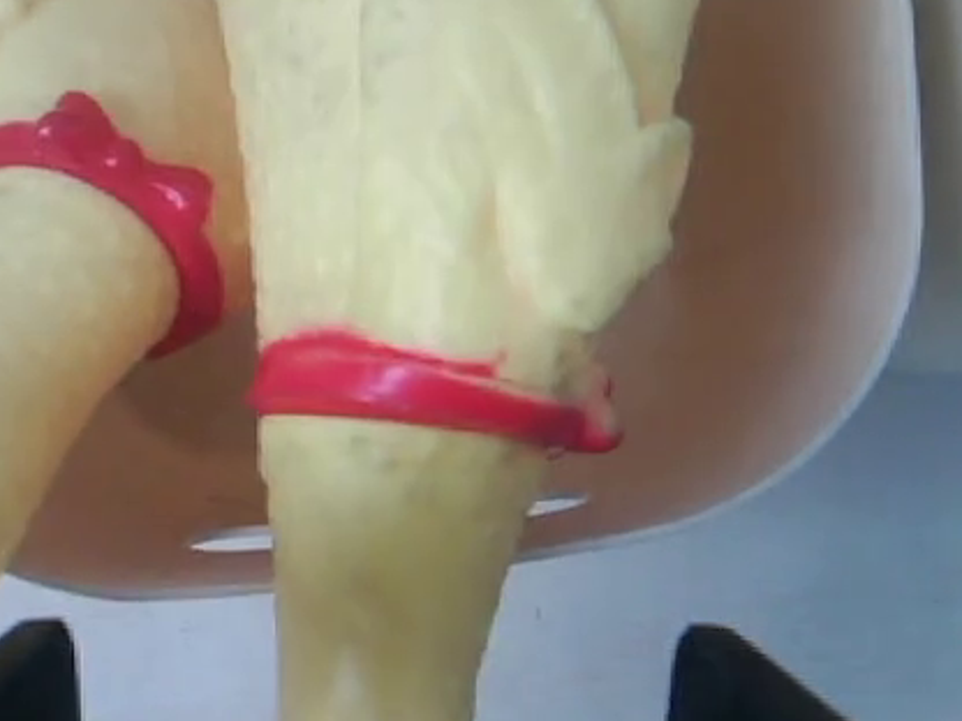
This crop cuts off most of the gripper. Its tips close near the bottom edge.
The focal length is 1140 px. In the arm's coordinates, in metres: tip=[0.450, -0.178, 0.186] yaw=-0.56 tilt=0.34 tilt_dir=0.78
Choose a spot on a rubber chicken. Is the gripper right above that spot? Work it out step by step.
Rubber chicken: at (79, 70)
Going straight down, the gripper lands at: (362, 640)
Offset right in the picture ≈ -0.043 m
Offset up in the picture ≈ 0.083 m
Picture right, in the arm's axes = (cos(yaw), sin(yaw)) = (cos(-0.56), sin(-0.56)) = (0.847, -0.531)
Picture up, in the arm's axes = (-sin(yaw), cos(yaw)) = (0.531, 0.847)
Move = offset right * picture right + offset up * picture up = -0.043 * (0.847, -0.531) + 0.083 * (0.531, 0.847) = (0.008, 0.093) m
Goal = tip + move = (0.450, -0.178) + (0.008, 0.093) = (0.458, -0.085) m
Distance to move = sqrt(0.008^2 + 0.093^2) = 0.093 m
Lined up (within 0.02 m)? 0.093 >= 0.02, so no
